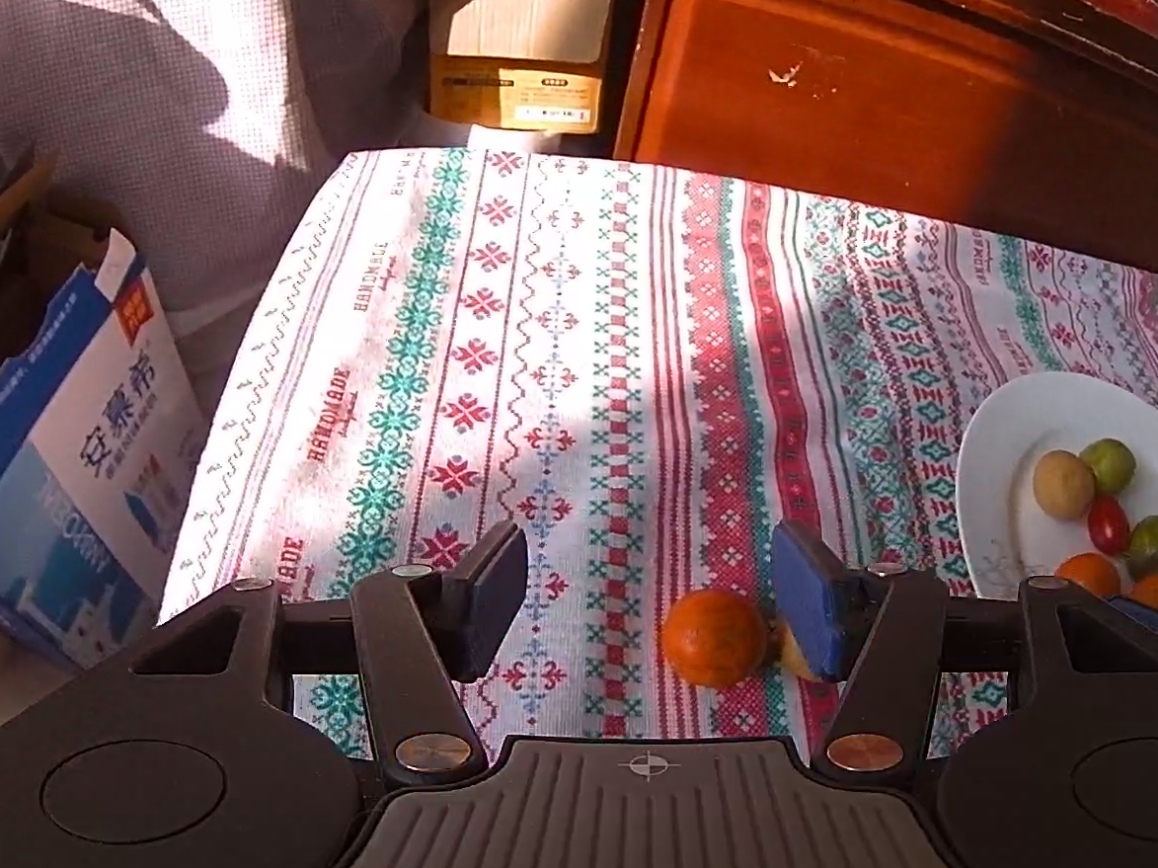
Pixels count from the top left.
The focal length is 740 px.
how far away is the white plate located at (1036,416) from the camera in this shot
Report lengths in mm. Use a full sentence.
From where the picture was taken, the white plate located at (1036,416) is about 313 millimetres away.
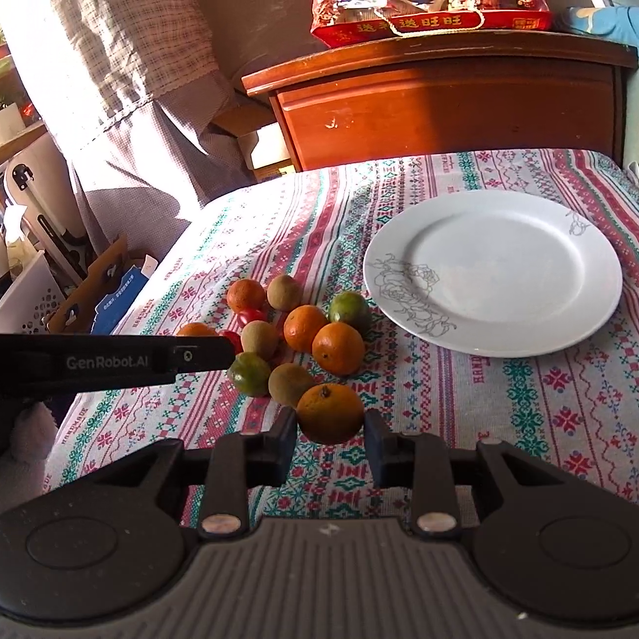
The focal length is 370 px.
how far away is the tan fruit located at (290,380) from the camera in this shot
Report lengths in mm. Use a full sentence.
From where the picture was taken, the tan fruit located at (290,380) is about 214 millimetres away.
